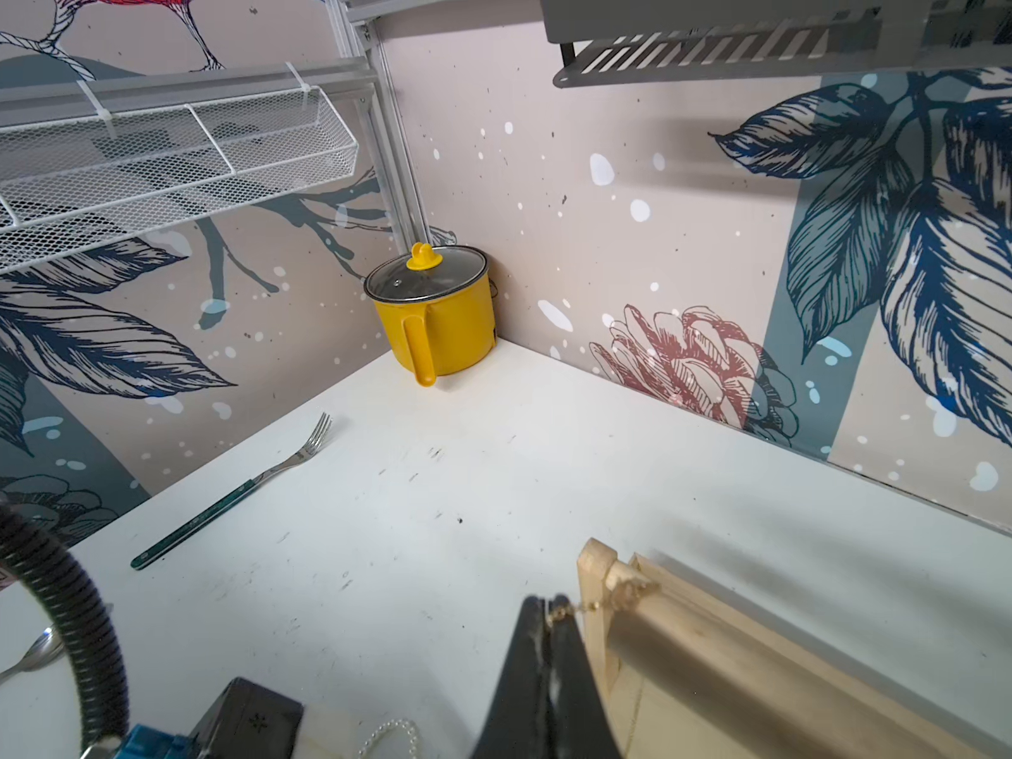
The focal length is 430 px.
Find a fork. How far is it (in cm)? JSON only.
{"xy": [167, 544], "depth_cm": 42.7}
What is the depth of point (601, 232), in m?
0.512
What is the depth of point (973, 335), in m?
0.343
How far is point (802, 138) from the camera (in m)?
0.352
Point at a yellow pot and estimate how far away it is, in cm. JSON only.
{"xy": [429, 291], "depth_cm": 54.2}
